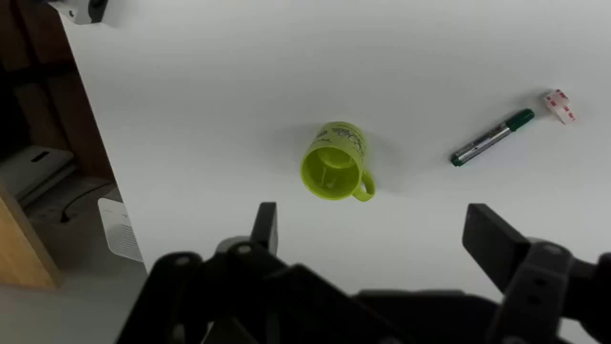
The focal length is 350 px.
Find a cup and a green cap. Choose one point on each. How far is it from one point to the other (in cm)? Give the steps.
Cup: at (334, 172), depth ≈ 56.4 cm
Green cap: at (521, 118), depth ≈ 46.8 cm
Difference across the image ≈ 25.2 cm
Depth difference = 56.4 − 46.8 = 9.6 cm
Distance = √(difference across the image² + depth difference²) = √(25.2² + 9.6²) = 27.0 cm
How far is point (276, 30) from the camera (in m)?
0.502
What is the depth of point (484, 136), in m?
0.494
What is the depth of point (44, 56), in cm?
156.0
